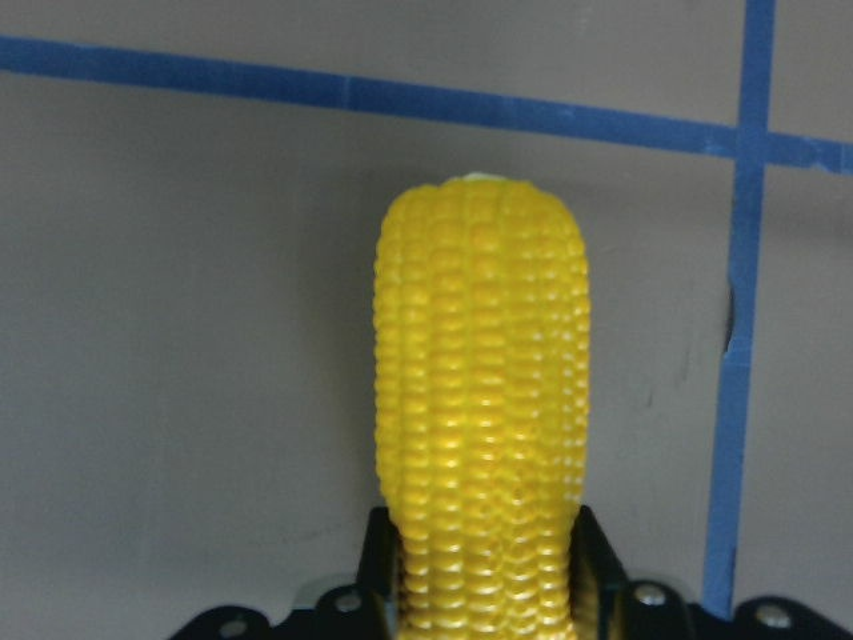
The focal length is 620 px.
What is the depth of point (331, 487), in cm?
16.5
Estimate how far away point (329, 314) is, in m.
0.17
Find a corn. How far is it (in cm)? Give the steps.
Position in the image: (481, 300)
Edge pixels: (377, 407), (587, 407)
Apparent span = 587 - 377 = 210 px
Actual span ≈ 4.7 cm
Distance = focal length * actual span / apparent span = 620 * 4.7 / 210 = 13.9 cm
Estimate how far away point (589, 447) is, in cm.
17.5
